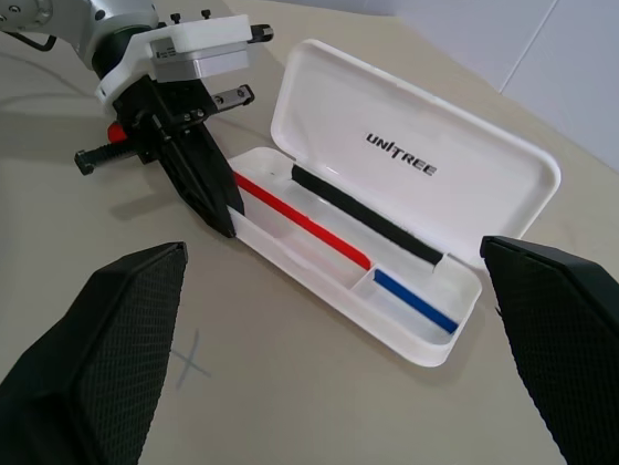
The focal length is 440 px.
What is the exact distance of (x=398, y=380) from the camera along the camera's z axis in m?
0.24

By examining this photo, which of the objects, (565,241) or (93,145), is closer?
(93,145)

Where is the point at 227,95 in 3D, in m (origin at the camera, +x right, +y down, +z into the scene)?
(-0.055, -0.091, 0.286)

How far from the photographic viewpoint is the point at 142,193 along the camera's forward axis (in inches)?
11.16

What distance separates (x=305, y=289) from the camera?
0.27m

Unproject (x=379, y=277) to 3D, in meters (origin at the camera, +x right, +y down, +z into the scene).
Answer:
(0.044, 0.028, 0.277)

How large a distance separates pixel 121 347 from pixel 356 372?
187 mm

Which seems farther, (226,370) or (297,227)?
(297,227)

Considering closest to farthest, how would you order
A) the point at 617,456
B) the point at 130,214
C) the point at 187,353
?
the point at 617,456, the point at 187,353, the point at 130,214

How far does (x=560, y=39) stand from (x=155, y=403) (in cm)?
65.5

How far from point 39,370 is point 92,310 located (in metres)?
0.01

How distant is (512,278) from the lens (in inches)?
3.57

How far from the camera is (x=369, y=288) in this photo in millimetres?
274

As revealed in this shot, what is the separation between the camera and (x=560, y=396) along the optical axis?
0.07m

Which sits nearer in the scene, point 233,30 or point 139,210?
point 233,30

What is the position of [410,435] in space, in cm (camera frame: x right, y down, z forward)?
(5.0, 10.0, 21.7)

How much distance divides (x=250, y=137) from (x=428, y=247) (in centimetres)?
17.7

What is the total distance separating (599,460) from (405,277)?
230 millimetres

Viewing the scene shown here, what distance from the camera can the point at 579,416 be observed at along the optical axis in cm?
6.9

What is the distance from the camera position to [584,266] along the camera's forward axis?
0.248ft

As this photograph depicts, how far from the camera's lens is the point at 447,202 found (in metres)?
0.29

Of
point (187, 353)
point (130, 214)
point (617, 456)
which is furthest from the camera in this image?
point (130, 214)

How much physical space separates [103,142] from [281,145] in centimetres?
13.2
